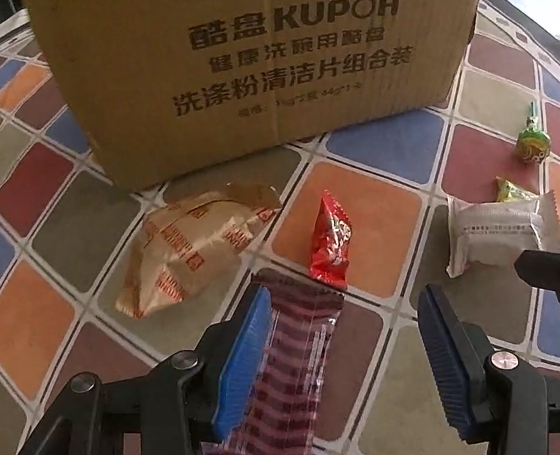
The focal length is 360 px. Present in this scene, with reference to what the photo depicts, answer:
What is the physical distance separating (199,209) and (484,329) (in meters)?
0.146

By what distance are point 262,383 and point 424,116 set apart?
195mm

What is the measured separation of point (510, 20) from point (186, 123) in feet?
1.214

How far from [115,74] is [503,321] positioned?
8.58 inches

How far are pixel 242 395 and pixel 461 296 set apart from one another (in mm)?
128

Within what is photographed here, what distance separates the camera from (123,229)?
0.200 m

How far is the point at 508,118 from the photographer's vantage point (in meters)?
0.221

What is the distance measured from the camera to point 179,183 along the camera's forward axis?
0.212 m

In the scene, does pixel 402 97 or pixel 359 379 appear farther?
pixel 402 97

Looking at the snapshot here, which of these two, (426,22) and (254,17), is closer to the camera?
(254,17)

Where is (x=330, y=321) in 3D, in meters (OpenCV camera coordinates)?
(0.022, 0.043, 0.161)

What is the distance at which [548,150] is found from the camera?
18.3cm

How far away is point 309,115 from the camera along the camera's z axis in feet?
0.651

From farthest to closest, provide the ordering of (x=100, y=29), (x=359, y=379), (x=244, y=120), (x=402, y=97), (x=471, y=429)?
1. (x=402, y=97)
2. (x=244, y=120)
3. (x=359, y=379)
4. (x=100, y=29)
5. (x=471, y=429)

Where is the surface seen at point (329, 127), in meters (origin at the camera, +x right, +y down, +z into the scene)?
(0.029, -0.060, 0.213)

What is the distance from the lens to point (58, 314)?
0.579 feet

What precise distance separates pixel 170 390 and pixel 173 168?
0.491 ft

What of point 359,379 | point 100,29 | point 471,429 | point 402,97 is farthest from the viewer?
point 402,97

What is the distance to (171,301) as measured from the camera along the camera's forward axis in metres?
0.143

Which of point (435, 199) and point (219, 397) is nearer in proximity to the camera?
point (219, 397)

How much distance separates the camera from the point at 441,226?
0.604 feet

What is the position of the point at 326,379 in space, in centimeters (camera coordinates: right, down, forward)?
(1.9, 6.9, 15.4)

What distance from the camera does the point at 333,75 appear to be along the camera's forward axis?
17.7 centimetres
